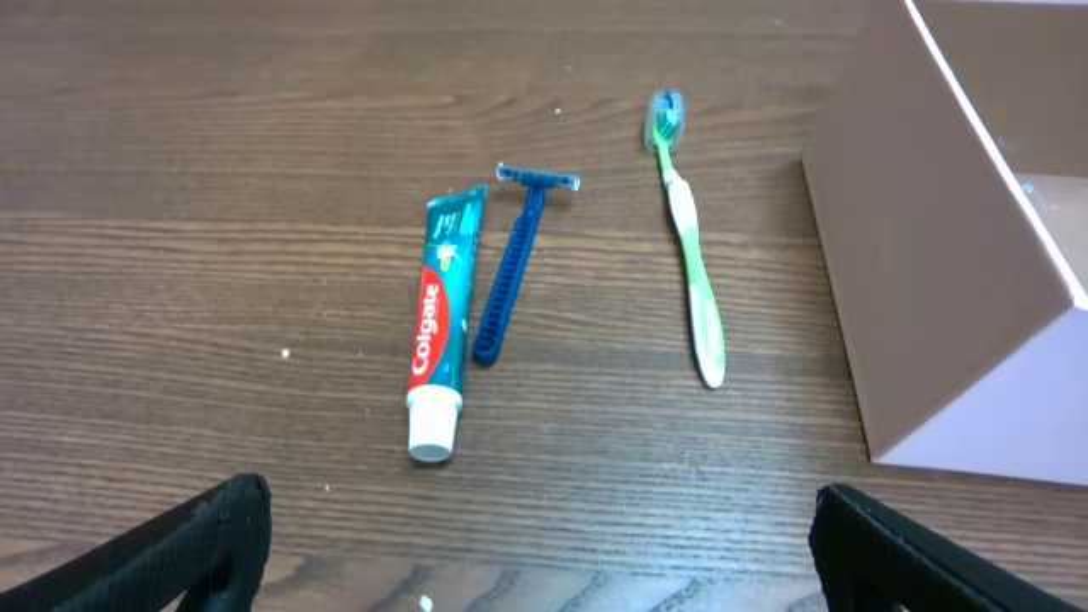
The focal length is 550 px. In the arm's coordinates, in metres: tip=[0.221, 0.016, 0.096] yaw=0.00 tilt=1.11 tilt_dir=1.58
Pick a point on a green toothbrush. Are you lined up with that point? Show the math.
Green toothbrush: pixel (667, 102)
Spot straight below the gripper: (542, 607)
Gap right in the picture ≈ 0.067 m
Gap up in the picture ≈ 0.251 m
Picture right, in the arm's axes = (cos(yaw), sin(yaw)) = (cos(0.00), sin(0.00)) = (1.000, 0.000)
Picture up, in the arm's axes = (-sin(yaw), cos(yaw)) = (0.000, 1.000)
Move = gap right · picture right + gap up · picture up = 0.067 · (1.000, 0.000) + 0.251 · (0.000, 1.000) = (0.067, 0.251) m
Target = tip + move = (0.221, 0.016) + (0.067, 0.251) = (0.288, 0.267) m
Distance to move = √(0.067² + 0.251²) = 0.260 m
Lined up (within 0.02 m)? 0.260 ≥ 0.02, so no
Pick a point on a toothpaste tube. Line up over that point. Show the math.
Toothpaste tube: pixel (454, 211)
Spot straight below the gripper: (542, 607)
Gap right in the picture ≈ -0.046 m
Gap up in the picture ≈ 0.169 m
Picture right, in the arm's axes = (cos(yaw), sin(yaw)) = (cos(0.00), sin(0.00)) = (1.000, 0.000)
Picture up, in the arm's axes = (-sin(yaw), cos(yaw)) = (0.000, 1.000)
Move = gap right · picture right + gap up · picture up = -0.046 · (1.000, 0.000) + 0.169 · (0.000, 1.000) = (-0.046, 0.169) m
Target = tip + move = (0.221, 0.016) + (-0.046, 0.169) = (0.175, 0.185) m
Distance to move = √((-0.046)² + 0.169²) = 0.175 m
Lined up to begin with (within 0.02 m)? 0.175 ≥ 0.02, so no
